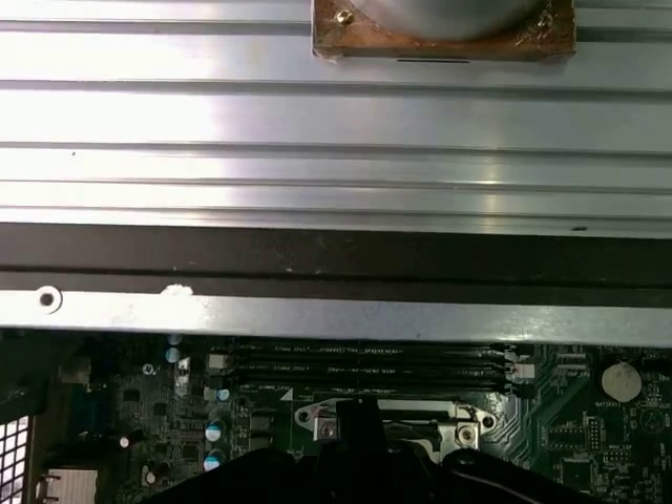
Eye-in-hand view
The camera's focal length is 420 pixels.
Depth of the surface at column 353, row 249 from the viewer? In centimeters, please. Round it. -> 7 cm
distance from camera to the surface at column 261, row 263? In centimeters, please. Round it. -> 7 cm
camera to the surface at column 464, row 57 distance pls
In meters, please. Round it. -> 0.25 m
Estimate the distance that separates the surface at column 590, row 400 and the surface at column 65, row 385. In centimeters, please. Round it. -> 26 cm
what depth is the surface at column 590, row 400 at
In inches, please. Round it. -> 8 in
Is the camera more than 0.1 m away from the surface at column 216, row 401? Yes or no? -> yes
